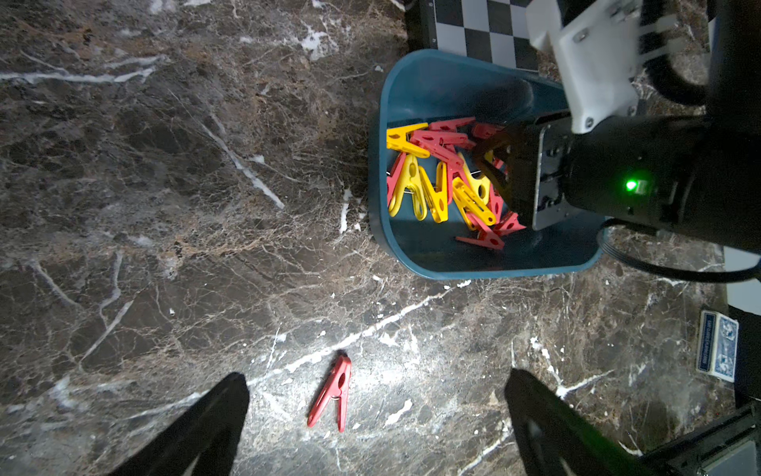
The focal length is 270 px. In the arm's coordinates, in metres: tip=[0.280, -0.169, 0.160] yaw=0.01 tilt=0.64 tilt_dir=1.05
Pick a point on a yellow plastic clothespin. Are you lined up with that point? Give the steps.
Yellow plastic clothespin: at (397, 142)
Spot straight below the gripper: (314, 306)
Offset right in the image ≈ 0.071 m
Offset up in the image ≈ 0.139 m
Image right, in the arm's axes = (cos(yaw), sin(yaw)) = (cos(0.01), sin(0.01)) = (1.000, 0.010)
Image up, in the arm's axes = (-sin(yaw), cos(yaw)) = (-0.010, 1.000)
Move = offset right × image right + offset up × image up = 0.071 × (1.000, 0.010) + 0.139 × (-0.010, 1.000) = (0.070, 0.140) m
Goal = tip + move = (0.280, -0.169) + (0.070, 0.140) = (0.350, -0.029) m
Distance to move = √(0.070² + 0.140²) = 0.157 m
Lined up (within 0.02 m)? 0.157 ≥ 0.02, so no
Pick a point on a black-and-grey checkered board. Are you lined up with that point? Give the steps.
Black-and-grey checkered board: at (482, 28)
Spot straight below the gripper: (314, 306)
Offset right in the image ≈ 0.159 m
Offset up in the image ≈ 0.254 m
Image right, in the arm's axes = (cos(yaw), sin(yaw)) = (cos(0.01), sin(0.01)) = (1.000, 0.010)
Image up, in the arm's axes = (-sin(yaw), cos(yaw)) = (-0.010, 1.000)
Move = offset right × image right + offset up × image up = 0.159 × (1.000, 0.010) + 0.254 × (-0.010, 1.000) = (0.156, 0.256) m
Goal = tip + move = (0.280, -0.169) + (0.156, 0.256) = (0.436, 0.087) m
Distance to move = √(0.156² + 0.256²) = 0.300 m
Lined up (within 0.02 m)? 0.300 ≥ 0.02, so no
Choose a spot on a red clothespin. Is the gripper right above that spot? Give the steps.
Red clothespin: at (450, 124)
Spot straight below the gripper: (314, 306)
Offset right in the image ≈ 0.131 m
Offset up in the image ≈ 0.165 m
Image right, in the arm's axes = (cos(yaw), sin(yaw)) = (cos(0.01), sin(0.01)) = (1.000, 0.010)
Image up, in the arm's axes = (-sin(yaw), cos(yaw)) = (-0.010, 1.000)
Move = offset right × image right + offset up × image up = 0.131 × (1.000, 0.010) + 0.165 × (-0.010, 1.000) = (0.129, 0.166) m
Goal = tip + move = (0.280, -0.169) + (0.129, 0.166) = (0.409, -0.003) m
Distance to move = √(0.129² + 0.166²) = 0.210 m
Lined up (within 0.02 m)? 0.210 ≥ 0.02, so no
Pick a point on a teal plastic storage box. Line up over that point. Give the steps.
Teal plastic storage box: at (437, 86)
Spot straight below the gripper: (314, 306)
Offset right in the image ≈ 0.101 m
Offset up in the image ≈ 0.184 m
Image right, in the arm's axes = (cos(yaw), sin(yaw)) = (cos(0.01), sin(0.01)) = (1.000, 0.010)
Image up, in the arm's axes = (-sin(yaw), cos(yaw)) = (-0.010, 1.000)
Move = offset right × image right + offset up × image up = 0.101 × (1.000, 0.010) + 0.184 × (-0.010, 1.000) = (0.099, 0.185) m
Goal = tip + move = (0.280, -0.169) + (0.099, 0.185) = (0.379, 0.016) m
Distance to move = √(0.099² + 0.185²) = 0.210 m
Lined up before the move (within 0.02 m)? 0.210 ≥ 0.02, so no
